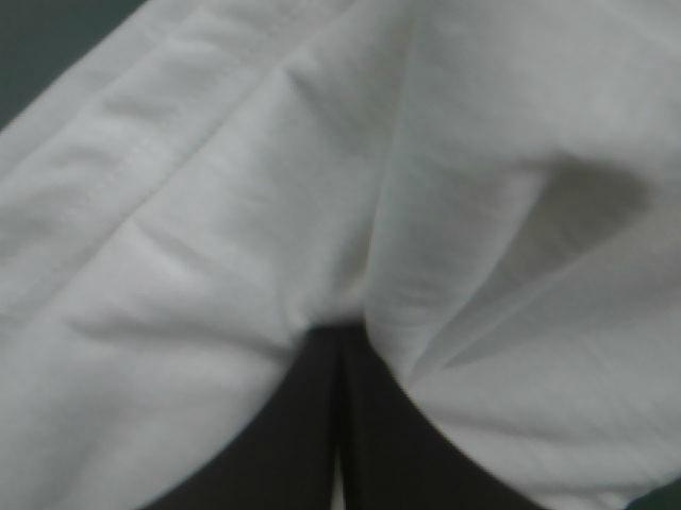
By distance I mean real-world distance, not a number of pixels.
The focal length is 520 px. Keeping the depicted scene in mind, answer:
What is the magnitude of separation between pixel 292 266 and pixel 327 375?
30mm

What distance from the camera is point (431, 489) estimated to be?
0.062m

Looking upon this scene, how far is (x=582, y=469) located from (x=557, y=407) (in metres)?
0.019

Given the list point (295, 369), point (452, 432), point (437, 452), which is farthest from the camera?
point (452, 432)

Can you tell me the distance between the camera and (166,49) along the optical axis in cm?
11.1

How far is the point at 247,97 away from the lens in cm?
11.6

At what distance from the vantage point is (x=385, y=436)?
0.075 m

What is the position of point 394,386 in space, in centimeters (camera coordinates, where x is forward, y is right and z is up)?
(9.0, 1.0, -2.7)

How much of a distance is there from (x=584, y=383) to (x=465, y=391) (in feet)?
0.103

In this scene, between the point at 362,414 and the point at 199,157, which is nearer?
the point at 362,414

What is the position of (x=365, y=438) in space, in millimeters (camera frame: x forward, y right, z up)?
(75, 4, -30)

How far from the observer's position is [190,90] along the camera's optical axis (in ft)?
0.368

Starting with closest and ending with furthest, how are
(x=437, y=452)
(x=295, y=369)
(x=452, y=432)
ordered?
(x=437, y=452) → (x=295, y=369) → (x=452, y=432)

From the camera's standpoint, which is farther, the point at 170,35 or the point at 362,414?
the point at 170,35

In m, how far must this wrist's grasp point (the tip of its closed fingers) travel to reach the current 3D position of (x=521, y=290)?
0.049

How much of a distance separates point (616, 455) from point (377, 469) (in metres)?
0.102

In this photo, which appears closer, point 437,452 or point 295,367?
point 437,452

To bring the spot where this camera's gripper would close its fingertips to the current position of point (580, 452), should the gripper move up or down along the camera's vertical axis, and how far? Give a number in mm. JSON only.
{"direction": "down", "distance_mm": 26}

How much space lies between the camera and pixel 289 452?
0.071 meters

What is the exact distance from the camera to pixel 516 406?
0.134m

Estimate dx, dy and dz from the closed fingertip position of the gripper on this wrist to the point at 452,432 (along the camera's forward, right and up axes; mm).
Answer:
(13, 28, -20)

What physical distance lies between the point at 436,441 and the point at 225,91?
0.082 m

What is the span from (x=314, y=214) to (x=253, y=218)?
0.014 meters

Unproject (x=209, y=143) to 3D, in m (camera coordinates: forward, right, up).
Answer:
(0.113, -0.027, 0.018)

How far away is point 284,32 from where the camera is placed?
0.118 meters

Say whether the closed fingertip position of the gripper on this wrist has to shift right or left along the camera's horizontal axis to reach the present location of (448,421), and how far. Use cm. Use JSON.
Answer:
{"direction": "right", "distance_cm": 2.6}

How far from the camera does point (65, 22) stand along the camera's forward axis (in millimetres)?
103
